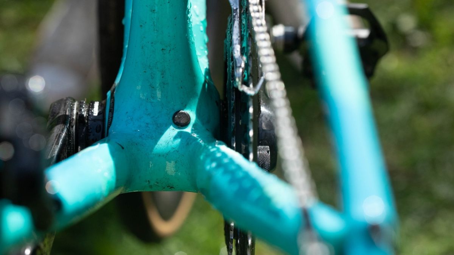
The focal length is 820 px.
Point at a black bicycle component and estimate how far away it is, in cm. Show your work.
Location: (361, 35)
Opposite edges: (272, 41), (387, 38)
Size in pixels = sqrt((387 - 272)**2 + (41 - 38)**2) = 115 px
True size ~ 9.3 cm
Distance from the camera = focal length * true size / size in pixels = 820 * 9.3 / 115 = 66.3 cm
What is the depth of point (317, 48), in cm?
43.5
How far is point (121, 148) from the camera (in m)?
0.519
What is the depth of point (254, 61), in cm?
53.4
